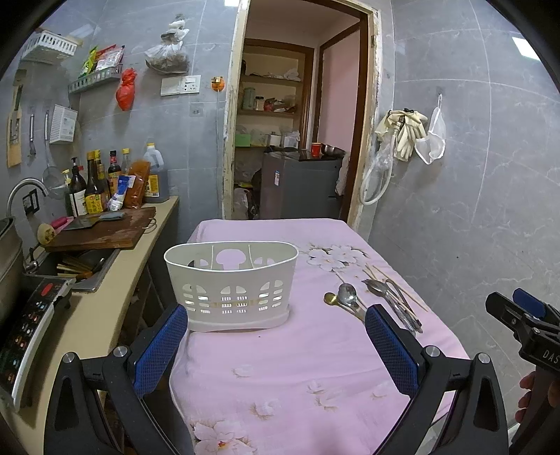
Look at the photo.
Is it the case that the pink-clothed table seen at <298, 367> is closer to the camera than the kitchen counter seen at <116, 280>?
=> yes
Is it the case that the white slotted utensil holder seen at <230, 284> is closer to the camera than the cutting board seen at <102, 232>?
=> yes
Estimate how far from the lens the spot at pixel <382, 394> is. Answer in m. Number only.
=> 0.215
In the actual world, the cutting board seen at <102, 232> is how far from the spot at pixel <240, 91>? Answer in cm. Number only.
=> 193.9
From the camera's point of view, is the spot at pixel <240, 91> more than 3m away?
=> no
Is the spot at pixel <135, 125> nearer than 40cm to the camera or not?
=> no
